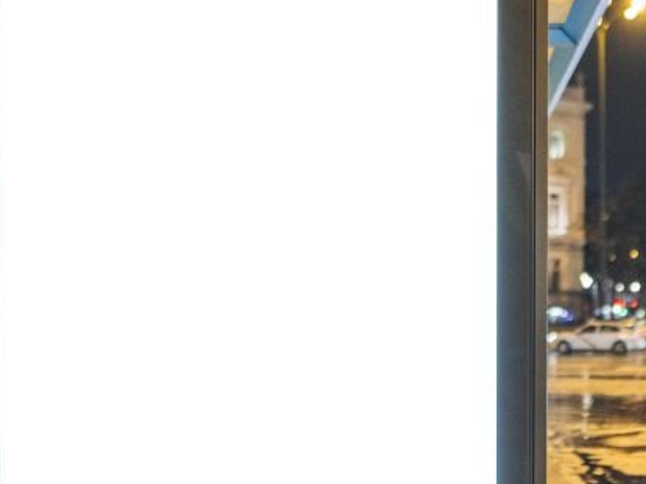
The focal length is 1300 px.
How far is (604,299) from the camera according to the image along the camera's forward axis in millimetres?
52847

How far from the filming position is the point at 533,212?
11.0ft

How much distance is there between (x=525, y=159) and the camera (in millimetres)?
3394

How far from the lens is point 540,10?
340 centimetres

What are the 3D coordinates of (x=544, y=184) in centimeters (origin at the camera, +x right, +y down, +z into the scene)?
(58, -15, 336)

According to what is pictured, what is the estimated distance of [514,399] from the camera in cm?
340

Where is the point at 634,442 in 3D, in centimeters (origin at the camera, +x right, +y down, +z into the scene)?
(446, 288, 1817)

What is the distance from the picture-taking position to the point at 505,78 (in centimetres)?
342

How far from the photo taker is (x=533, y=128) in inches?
133

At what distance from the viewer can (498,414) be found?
3.41m

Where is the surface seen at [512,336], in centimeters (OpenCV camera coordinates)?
(50, 25, 340)

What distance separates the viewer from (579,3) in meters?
5.29
